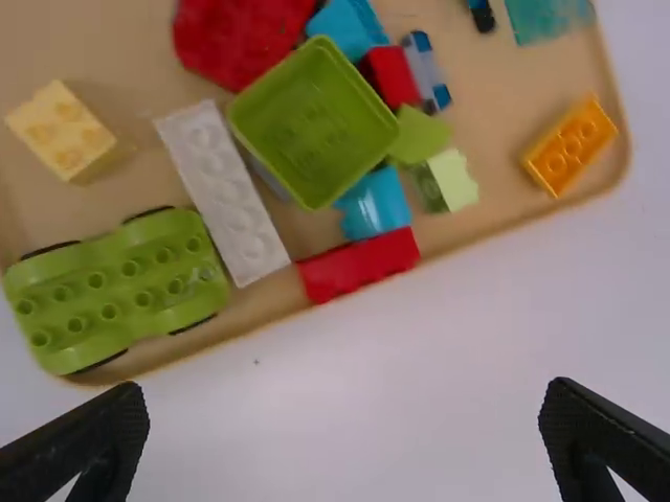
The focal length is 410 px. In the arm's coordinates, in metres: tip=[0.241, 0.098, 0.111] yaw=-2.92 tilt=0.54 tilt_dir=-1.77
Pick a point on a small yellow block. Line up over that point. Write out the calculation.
Small yellow block: pixel (584, 131)
Spot straight below the gripper: (286, 321)
Offset right in the image ≈ 0.184 m
Offset up in the image ≈ 0.115 m
Image right, in the arm's axes = (cos(yaw), sin(yaw)) = (cos(-2.92), sin(-2.92)) = (-0.976, -0.220)
Image up, in the arm's axes = (-sin(yaw), cos(yaw)) = (0.220, -0.976)
Move = offset right × image right + offset up × image up = 0.184 × (-0.976, -0.220) + 0.115 × (0.220, -0.976) = (-0.154, -0.153) m
Goal = tip + move = (0.241, 0.098) + (-0.154, -0.153) = (0.087, -0.055) m
Distance to move = √((-0.154)² + (-0.153)²) = 0.217 m
Already lined up (within 0.02 m)? 0.217 ≥ 0.02, so no
